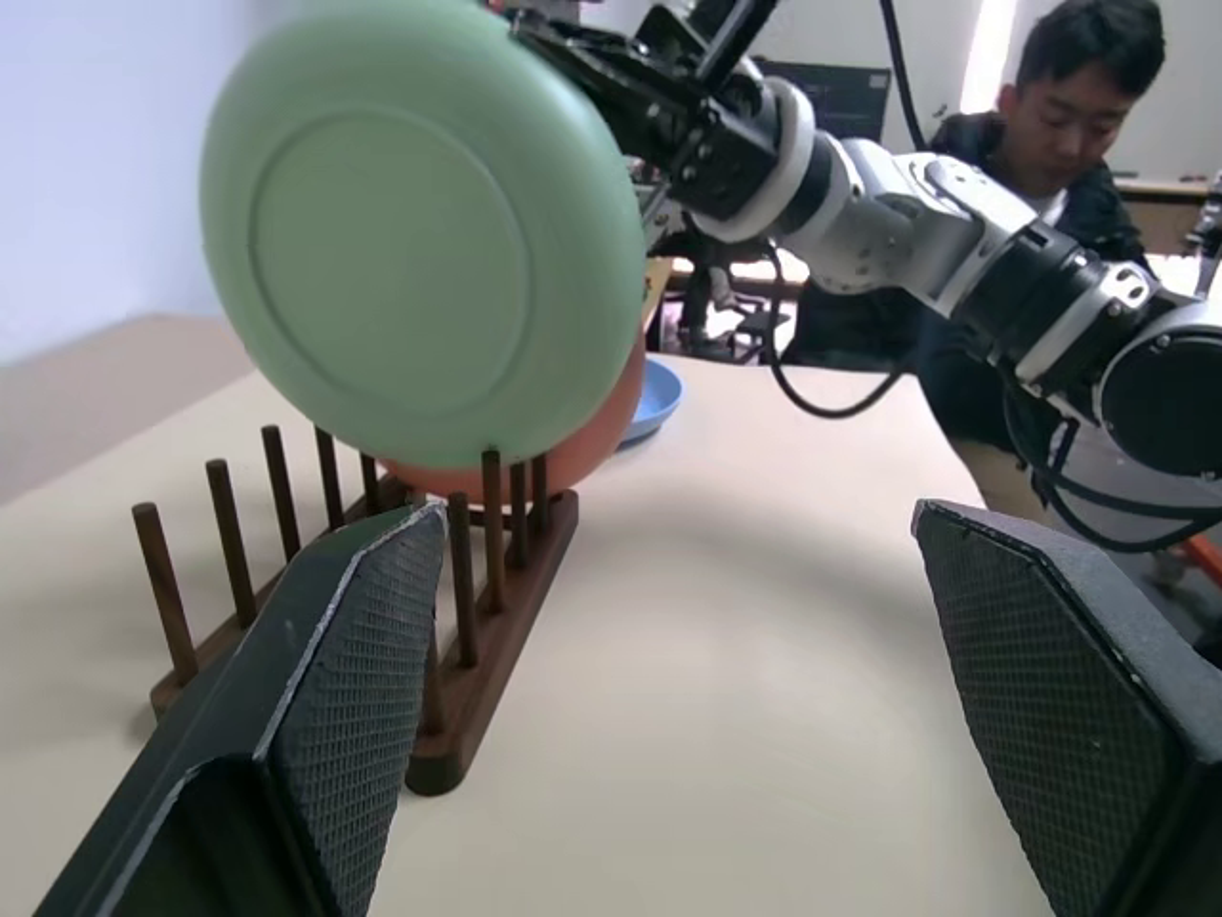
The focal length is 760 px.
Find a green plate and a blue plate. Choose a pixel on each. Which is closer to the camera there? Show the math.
Green plate: pixel (426, 239), depth ≈ 27.2 cm
Blue plate: pixel (663, 386), depth ≈ 61.1 cm
Compare the depths: 27.2 < 61.1
Closer: green plate
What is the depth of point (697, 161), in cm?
30.7
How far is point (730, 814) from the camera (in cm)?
26.4
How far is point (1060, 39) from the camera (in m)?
0.925
